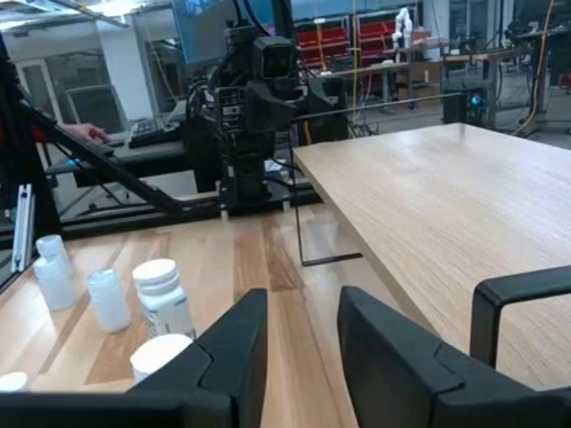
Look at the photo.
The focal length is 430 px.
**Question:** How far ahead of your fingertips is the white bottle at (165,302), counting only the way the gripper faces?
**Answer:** 23.8 cm

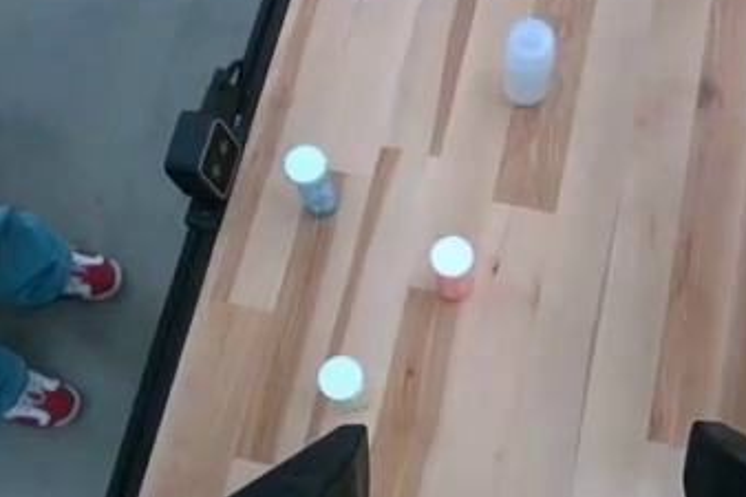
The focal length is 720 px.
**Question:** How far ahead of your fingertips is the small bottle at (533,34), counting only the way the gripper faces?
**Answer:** 42.4 cm

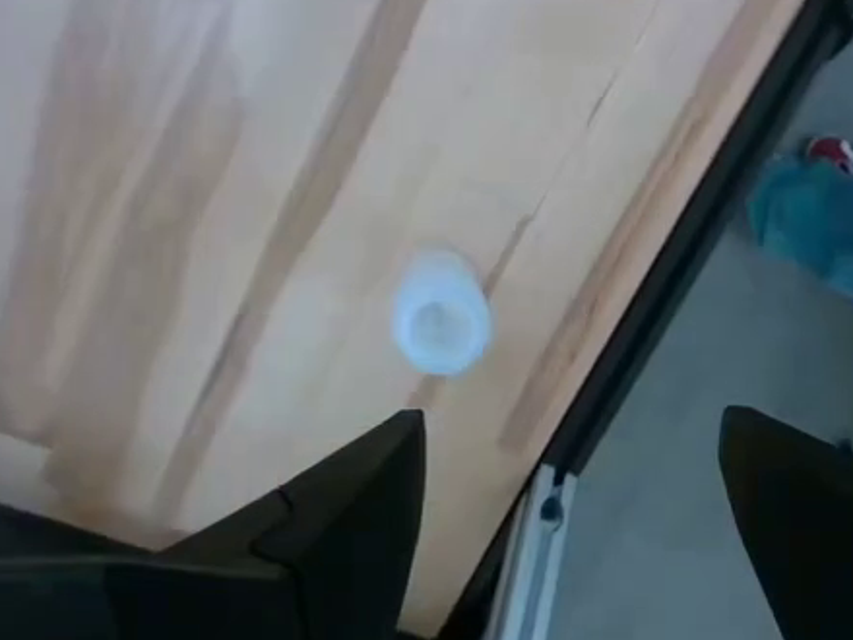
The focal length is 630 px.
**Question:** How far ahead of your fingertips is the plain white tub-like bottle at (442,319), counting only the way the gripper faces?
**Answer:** 15.2 cm

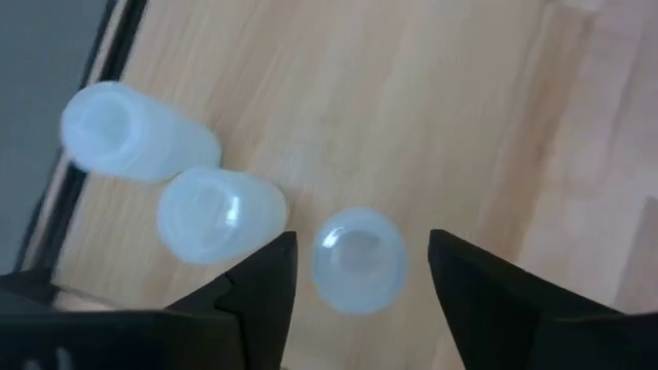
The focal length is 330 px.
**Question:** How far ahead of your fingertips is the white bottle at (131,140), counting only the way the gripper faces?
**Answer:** 1.3 cm

